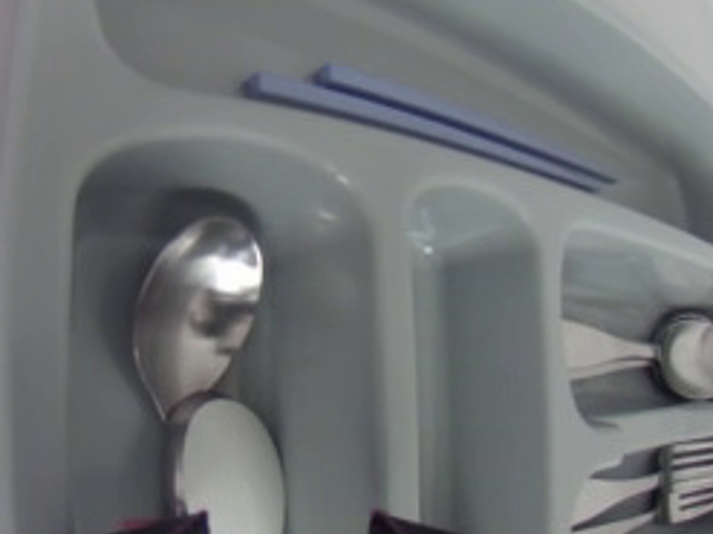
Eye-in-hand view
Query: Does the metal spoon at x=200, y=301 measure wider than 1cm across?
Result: Yes.
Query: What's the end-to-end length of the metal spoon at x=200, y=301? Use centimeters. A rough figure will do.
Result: 4
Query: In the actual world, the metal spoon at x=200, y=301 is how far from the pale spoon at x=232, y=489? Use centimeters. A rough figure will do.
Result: 4
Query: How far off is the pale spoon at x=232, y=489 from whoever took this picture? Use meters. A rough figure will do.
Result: 0.13
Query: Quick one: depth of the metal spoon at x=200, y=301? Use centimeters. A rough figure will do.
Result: 13
